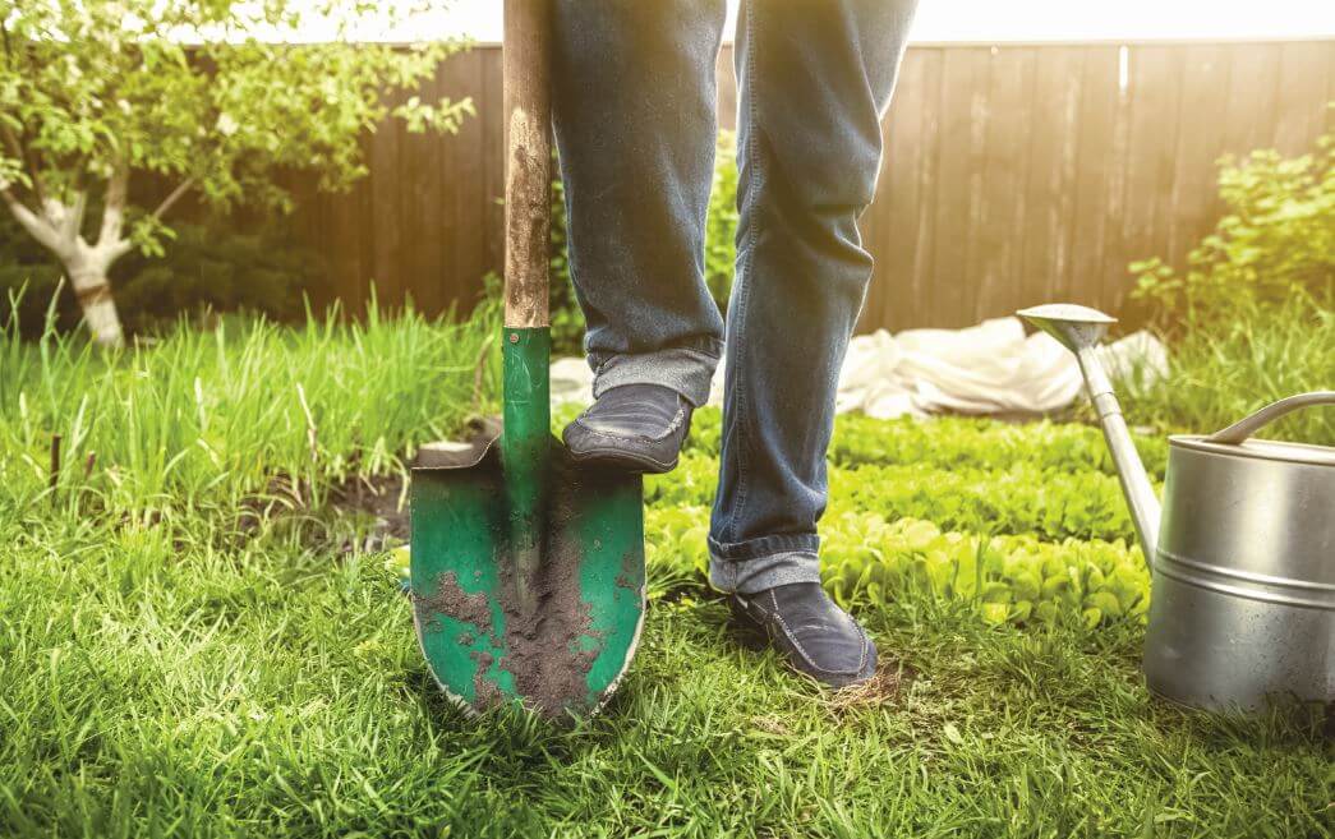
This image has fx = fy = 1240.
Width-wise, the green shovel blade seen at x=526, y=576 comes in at 0.8 ft.
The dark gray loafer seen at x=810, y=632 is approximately 0.3 ft in width.
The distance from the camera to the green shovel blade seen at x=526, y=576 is 4.1 ft.
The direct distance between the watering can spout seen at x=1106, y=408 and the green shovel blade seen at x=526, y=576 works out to 2.3 ft.
